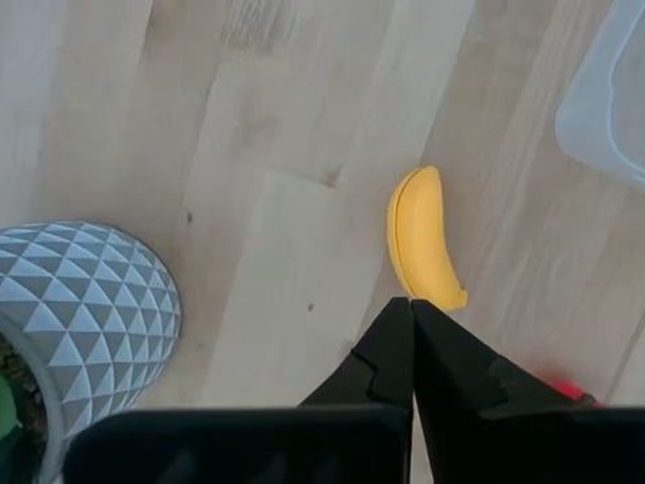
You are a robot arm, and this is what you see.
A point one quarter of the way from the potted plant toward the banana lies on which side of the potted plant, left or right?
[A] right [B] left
[A]
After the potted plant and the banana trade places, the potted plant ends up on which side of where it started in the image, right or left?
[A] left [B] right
[B]
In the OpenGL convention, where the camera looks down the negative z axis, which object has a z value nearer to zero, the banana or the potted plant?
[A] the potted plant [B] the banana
[A]
